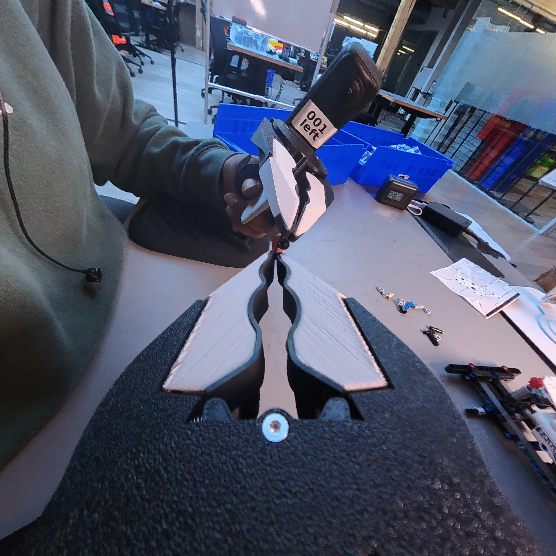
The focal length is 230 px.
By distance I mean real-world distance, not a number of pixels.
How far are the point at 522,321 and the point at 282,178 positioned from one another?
465mm

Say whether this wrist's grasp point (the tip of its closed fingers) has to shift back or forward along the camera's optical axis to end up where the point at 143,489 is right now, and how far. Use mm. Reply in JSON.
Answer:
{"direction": "back", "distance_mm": 110}

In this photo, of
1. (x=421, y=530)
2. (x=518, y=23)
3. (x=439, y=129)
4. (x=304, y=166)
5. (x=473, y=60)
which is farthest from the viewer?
(x=439, y=129)

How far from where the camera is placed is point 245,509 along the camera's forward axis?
0.041m

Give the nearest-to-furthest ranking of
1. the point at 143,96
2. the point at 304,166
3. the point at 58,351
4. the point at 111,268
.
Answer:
the point at 58,351, the point at 304,166, the point at 111,268, the point at 143,96

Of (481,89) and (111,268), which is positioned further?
(481,89)

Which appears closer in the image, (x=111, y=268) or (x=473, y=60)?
(x=111, y=268)

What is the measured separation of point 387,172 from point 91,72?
2.060 ft

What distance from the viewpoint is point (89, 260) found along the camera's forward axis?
0.219 metres

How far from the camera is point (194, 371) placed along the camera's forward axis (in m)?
0.068

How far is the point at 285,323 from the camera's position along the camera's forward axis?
0.875ft

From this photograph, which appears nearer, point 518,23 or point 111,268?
point 111,268

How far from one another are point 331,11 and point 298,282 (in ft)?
9.014

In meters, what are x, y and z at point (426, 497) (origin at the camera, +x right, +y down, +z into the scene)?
(0.027, 0.040, 0.042)

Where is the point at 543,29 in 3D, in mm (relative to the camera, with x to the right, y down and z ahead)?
(3896, -3649, 3428)

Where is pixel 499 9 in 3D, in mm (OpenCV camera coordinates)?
(3666, -4437, 3857)

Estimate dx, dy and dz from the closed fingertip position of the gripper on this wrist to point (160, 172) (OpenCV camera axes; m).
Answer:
(-0.160, -0.130, 0.166)

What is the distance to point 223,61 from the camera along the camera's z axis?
2453 millimetres

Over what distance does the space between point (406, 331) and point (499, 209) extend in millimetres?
4365

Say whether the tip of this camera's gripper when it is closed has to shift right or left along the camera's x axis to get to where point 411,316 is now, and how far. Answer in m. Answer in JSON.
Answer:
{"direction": "right", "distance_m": 0.187}

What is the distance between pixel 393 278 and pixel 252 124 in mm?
463

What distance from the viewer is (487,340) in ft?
1.074

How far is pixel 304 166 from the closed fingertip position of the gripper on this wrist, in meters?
0.116

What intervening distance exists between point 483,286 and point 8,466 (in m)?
0.603

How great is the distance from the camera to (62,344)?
17.0 cm

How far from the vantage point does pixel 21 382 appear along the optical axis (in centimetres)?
14.6

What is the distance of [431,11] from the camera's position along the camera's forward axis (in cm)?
492.9
